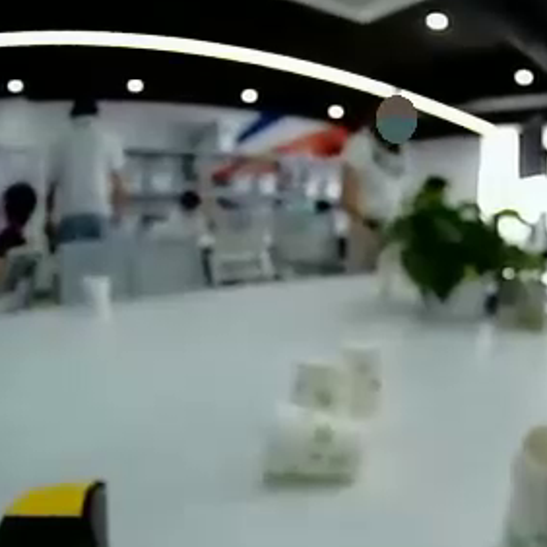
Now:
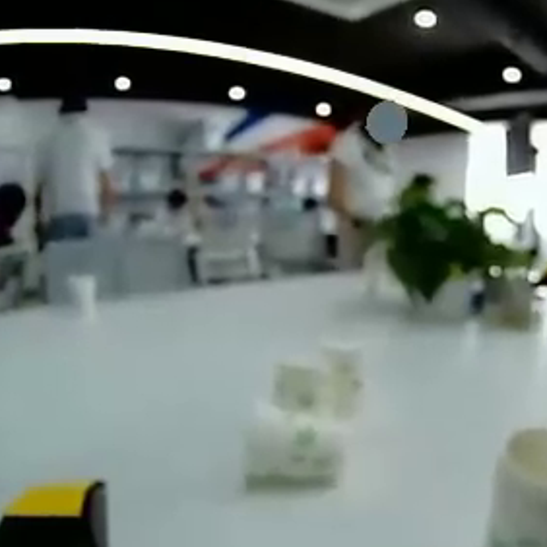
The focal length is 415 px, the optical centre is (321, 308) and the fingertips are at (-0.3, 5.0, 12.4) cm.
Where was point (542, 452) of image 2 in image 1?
out of view
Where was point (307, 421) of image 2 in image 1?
[325, 420]
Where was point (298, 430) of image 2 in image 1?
[316, 428]
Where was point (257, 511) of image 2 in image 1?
[273, 508]
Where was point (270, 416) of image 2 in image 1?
[289, 414]
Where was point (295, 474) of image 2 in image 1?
[313, 472]
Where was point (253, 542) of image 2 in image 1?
[269, 538]
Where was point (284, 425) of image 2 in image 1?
[303, 424]
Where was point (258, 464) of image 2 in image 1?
[277, 462]
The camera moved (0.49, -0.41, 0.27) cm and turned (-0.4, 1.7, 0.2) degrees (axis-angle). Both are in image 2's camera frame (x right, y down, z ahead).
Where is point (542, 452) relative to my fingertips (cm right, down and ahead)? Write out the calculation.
In image 1: out of view, so can't triangulate
Depth by eye ≈ 23.9 cm
Right of the camera ≈ 14.9 cm
Down from the camera ≈ 9.8 cm
From the fingertips = (right, down, depth) - fingertips = (14.9, 9.8, 23.9) - (-0.3, 5.0, 12.4) = (15.2, 4.8, 11.5) cm
If I closed now, would that point be between the fingertips? no
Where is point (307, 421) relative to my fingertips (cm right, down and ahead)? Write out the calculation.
In image 1: (325, 420)
Lens distortion: small
Corrected for the turn = (325, 420) rotated by (0.4, -1.7, -0.2) degrees = (313, 417)
Disparity in x = 313 - 307 = 6 px, too small to triangulate
Depth by eye ≈ 34.9 cm
Right of the camera ≈ -1.2 cm
Down from the camera ≈ 9.8 cm
From the fingertips = (right, down, depth) - fingertips = (-1.2, 9.8, 34.9) - (-0.3, 5.0, 12.4) = (-0.9, 4.8, 22.5) cm
If I closed now, would that point be between the fingertips? no
